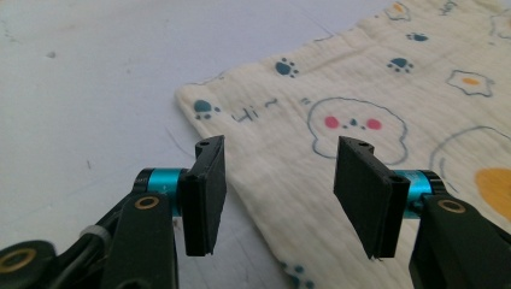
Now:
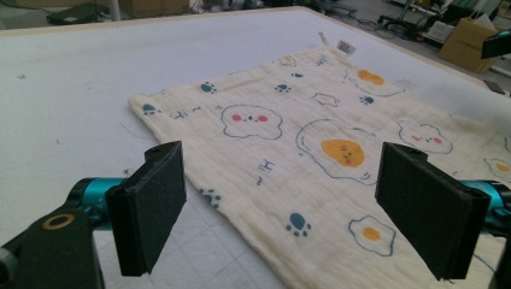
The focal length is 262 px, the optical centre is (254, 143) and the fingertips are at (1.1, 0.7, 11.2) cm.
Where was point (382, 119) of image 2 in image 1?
out of view
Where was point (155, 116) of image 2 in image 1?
[212, 123]
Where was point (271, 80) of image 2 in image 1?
[380, 49]
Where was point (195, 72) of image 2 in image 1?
[268, 39]
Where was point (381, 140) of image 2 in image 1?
out of view
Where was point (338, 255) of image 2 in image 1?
out of view
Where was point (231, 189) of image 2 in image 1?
[330, 267]
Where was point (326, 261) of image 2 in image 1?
out of view
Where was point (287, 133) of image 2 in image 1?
[415, 152]
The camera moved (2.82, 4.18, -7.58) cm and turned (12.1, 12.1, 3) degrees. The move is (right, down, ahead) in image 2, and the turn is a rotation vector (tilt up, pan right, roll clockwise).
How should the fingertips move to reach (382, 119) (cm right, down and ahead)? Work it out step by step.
Same point in image 1: out of view, so can't triangulate
Estimated depth ≈ 28.3 cm
Right of the camera = (x − centre x) × depth ÷ focal length = (382 − 254) × 28.3 ÷ 262 = 13.8 cm
Down from the camera = (y − centre y) × depth ÷ focal length = (119 − 143) × 28.3 ÷ 262 = -2.6 cm
Offset = (right, down, depth) − fingertips = (13.8, -2.6, 28.3) − (1.1, 0.7, 11.2) = (12.7, -3.3, 17.1) cm
Between the fingers? no
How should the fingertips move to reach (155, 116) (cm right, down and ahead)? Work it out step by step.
Same point in image 1: (212, 123)
Lens distortion: small
Without the rotation = (212, 123) rotated by (-12.1, -12.1, -3) degrees = (152, 183)
Disparity in y = 183 − 116 = 67 px
Pixels from centre = 183 − 143 = 40 px
Depth = (focal length × move down − pixels from centre × move ahead) ÷ disparity = (262 × 4.18 − 40 × (-7.58)) ÷ 67 = (1095.16 − (-303.2)) ÷ 67 = 1398.36 ÷ 67 = 20.9 cm
Right of the camera = (x − centre x) × depth ÷ focal length = (155 − 254) × 20.9 ÷ 262 = -7.9 cm
Down from the camera = (y − centre y) × depth ÷ focal length = (116 − 143) × 20.9 ÷ 262 = -2.2 cm
Offset = (right, down, depth) − fingertips = (-7.9, -2.2, 20.9) − (1.1, 0.7, 11.2) = (-9.0, -2.9, 9.7) cm
Between the fingers? no
